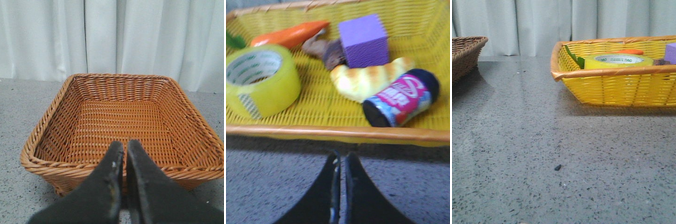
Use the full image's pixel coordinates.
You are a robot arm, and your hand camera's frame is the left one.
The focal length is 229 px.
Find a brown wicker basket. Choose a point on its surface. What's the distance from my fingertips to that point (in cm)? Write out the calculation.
Where the fingertips would meet: at (123, 168), depth: about 11.6 cm
Brown wicker basket: at (59, 107), depth: about 38.2 cm
Ahead = object depth - fingertip depth = 38.2 - 11.6 = 26.6 cm
Right of the fingertips: about -10.7 cm
Down from the fingertips: about -2.5 cm
Straight-line distance = sqrt(ahead^2 + right^2 + down^2) = sqrt(26.6^2 + (-10.7)^2 + (-2.5)^2) = 28.8 cm
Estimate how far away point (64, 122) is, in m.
0.379
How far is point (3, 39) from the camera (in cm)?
63.6
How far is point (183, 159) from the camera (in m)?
0.341
